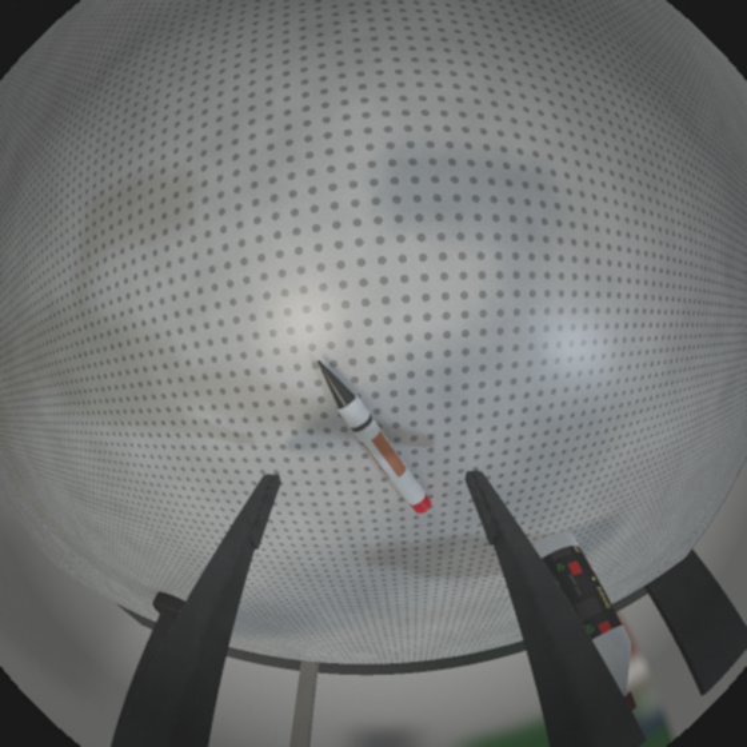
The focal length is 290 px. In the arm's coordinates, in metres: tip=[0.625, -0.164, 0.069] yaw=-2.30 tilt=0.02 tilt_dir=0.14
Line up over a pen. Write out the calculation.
Pen: at (376, 443)
Going straight down, the gripper lands at: (373, 452)
Offset right in the image ~ 0.002 m
Offset up in the image ~ 0.013 m
Image right, in the arm's axes = (cos(yaw), sin(yaw)) = (cos(-2.30), sin(-2.30)) = (-0.666, -0.746)
Image up, in the arm's axes = (-sin(yaw), cos(yaw)) = (0.746, -0.666)
Move = offset right * image right + offset up * image up = 0.002 * (-0.666, -0.746) + 0.013 * (0.746, -0.666) = (0.008, -0.010) m
New position = tip + move = (0.625, -0.164) + (0.008, -0.010) = (0.633, -0.174) m
Distance to move = sqrt(0.008**2 + (-0.010)**2) = 0.013 m
Lined up to begin with (within 0.02 m)? 0.013 < 0.02, so yes
